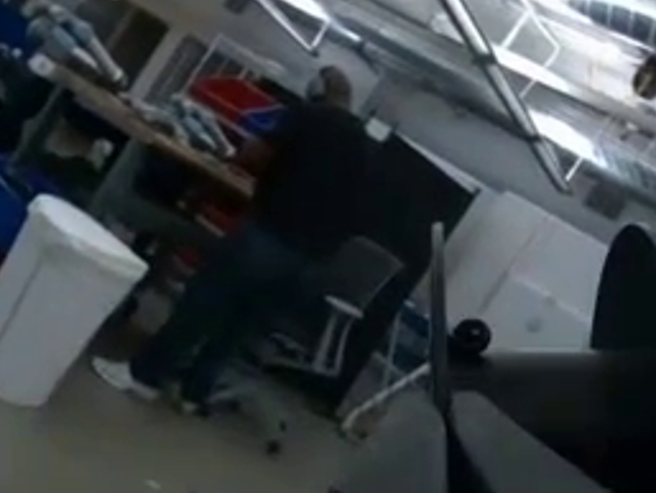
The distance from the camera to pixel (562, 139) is 4.88 meters.
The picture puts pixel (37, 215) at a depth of 2.69 meters.
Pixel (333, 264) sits 3.84 meters from the camera.
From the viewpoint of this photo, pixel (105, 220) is 3.55 meters away.
